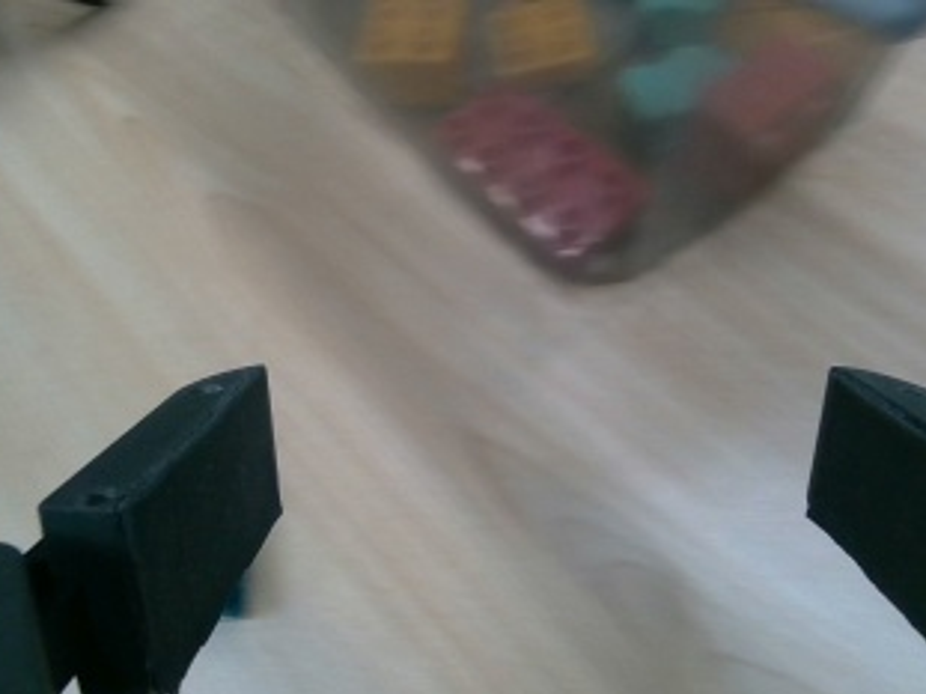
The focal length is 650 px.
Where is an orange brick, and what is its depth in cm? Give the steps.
Pixel: (409, 52)
Endpoints: (355, 53), (463, 53)
Size in pixels = 463 - 355 = 108 px
Actual size ≈ 3.5 cm
Depth = focal length × actual size / size in pixels = 650 × 3.5 / 108 = 21.1 cm
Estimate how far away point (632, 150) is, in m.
0.205
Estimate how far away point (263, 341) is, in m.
0.192
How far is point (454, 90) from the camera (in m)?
0.208
